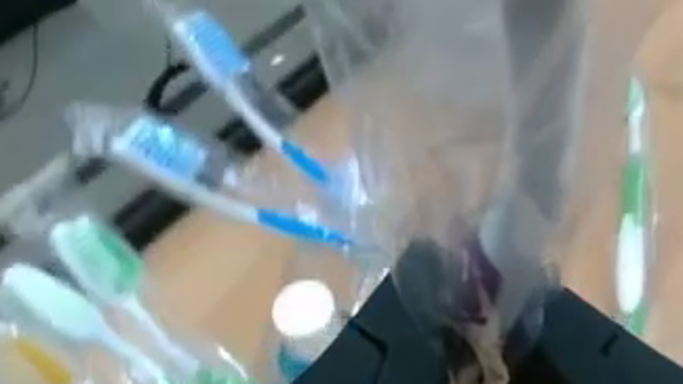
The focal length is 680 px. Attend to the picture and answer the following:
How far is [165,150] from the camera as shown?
229 millimetres

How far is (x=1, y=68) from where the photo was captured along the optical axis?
215.2 cm

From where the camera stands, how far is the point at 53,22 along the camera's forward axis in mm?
2284

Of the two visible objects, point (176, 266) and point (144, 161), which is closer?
point (144, 161)

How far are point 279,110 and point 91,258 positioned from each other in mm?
111

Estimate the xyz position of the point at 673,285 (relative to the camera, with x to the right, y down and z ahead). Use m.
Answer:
(0.165, 0.047, 0.329)

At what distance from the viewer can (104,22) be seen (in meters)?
2.229

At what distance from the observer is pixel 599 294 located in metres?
0.335

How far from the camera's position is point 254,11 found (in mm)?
2116

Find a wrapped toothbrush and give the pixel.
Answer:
[530, 60]

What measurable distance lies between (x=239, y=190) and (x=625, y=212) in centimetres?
20.9

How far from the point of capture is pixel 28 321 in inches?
7.52

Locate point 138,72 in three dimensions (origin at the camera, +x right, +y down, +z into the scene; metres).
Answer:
(-0.582, -0.347, 2.007)

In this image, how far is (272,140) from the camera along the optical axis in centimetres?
29.1

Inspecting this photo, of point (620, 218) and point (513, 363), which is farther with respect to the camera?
point (620, 218)

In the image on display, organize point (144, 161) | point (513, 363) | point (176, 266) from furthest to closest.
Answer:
point (176, 266) > point (144, 161) > point (513, 363)

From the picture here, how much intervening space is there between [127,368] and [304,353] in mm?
69

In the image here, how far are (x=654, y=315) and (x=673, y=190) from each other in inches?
3.23
